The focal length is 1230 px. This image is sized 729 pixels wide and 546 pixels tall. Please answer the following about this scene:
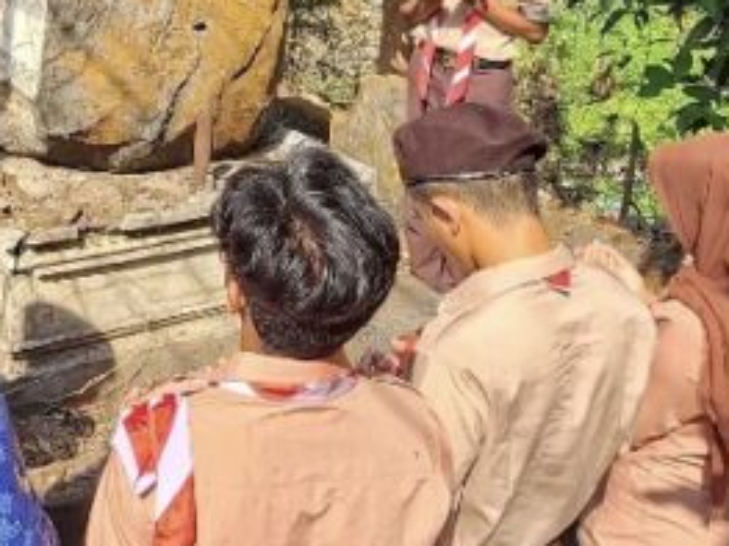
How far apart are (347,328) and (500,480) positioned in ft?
1.99

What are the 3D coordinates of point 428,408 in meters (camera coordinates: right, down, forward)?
(0.11, 0.24, 2.18)

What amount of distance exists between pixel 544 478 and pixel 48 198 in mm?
3489

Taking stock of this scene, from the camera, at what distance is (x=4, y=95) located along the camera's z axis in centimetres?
575

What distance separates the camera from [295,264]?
1.90 m

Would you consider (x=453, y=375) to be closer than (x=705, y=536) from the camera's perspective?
Yes

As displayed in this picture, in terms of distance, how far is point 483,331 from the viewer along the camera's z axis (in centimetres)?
236

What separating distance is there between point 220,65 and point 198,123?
28cm

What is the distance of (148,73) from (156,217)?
27.1 inches

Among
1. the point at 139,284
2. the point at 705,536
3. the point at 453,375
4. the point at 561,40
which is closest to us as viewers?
the point at 453,375

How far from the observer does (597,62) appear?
1591cm

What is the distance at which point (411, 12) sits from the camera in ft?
19.6

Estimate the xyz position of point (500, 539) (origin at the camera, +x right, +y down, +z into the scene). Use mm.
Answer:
(259, 522, 2477)

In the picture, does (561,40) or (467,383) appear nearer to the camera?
(467,383)

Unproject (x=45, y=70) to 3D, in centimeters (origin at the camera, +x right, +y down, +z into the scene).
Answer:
(-138, -89, 526)

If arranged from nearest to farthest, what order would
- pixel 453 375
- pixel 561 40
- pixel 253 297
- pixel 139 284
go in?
pixel 253 297 → pixel 453 375 → pixel 139 284 → pixel 561 40

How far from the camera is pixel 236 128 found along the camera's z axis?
5768 millimetres

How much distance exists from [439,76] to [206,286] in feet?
5.13

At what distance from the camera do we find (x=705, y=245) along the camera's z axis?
9.50ft

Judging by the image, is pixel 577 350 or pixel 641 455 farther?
pixel 641 455

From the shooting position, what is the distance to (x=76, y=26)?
17.4 feet

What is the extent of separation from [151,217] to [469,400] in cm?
307

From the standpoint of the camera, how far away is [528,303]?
7.83 feet
